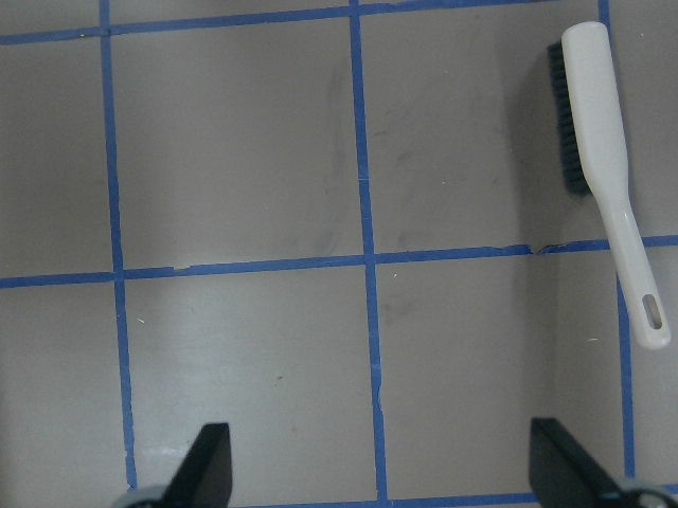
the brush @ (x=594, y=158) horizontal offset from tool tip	20 cm to the right
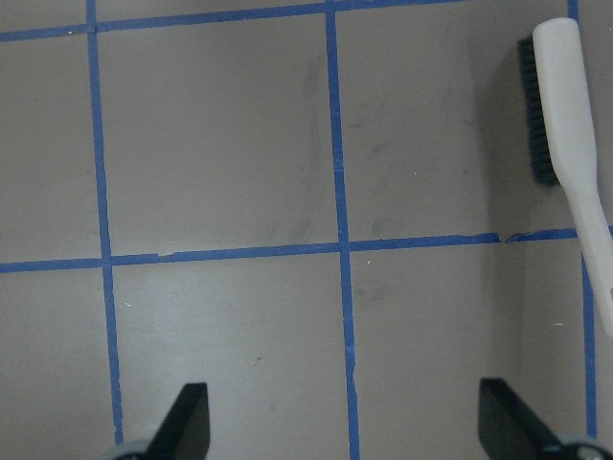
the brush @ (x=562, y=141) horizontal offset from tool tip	21 cm to the right
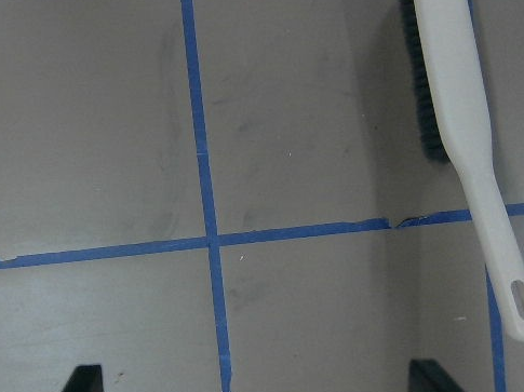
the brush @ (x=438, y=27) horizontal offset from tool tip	16 cm to the right
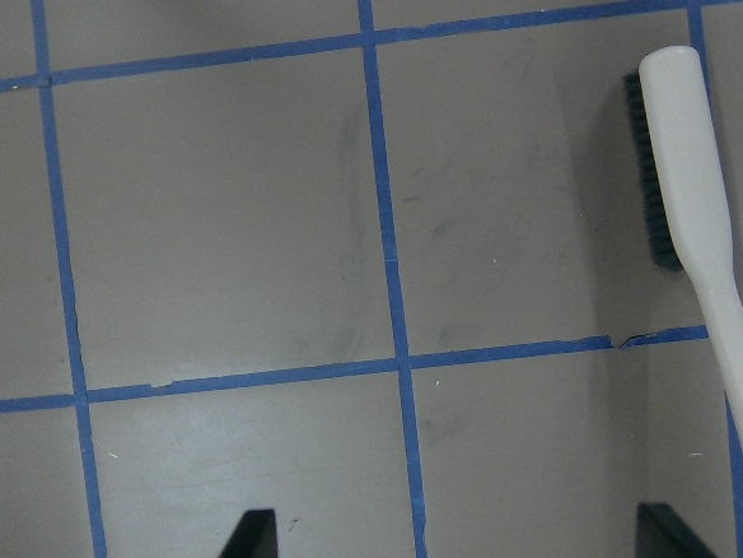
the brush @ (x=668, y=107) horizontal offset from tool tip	15 cm to the right
